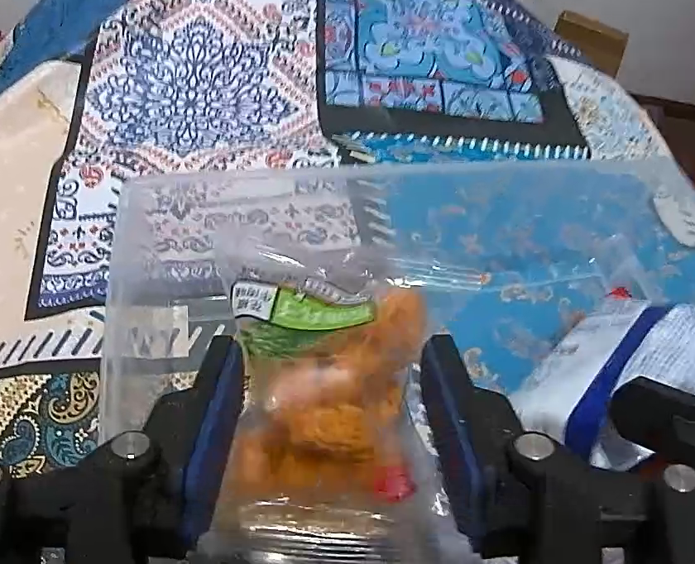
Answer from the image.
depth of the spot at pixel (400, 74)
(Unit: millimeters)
371 millimeters

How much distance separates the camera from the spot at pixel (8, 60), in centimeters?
39.5 centimeters

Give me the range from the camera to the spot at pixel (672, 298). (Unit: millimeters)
264 millimeters

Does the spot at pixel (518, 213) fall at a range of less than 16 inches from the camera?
yes

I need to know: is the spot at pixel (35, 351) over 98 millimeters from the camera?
yes

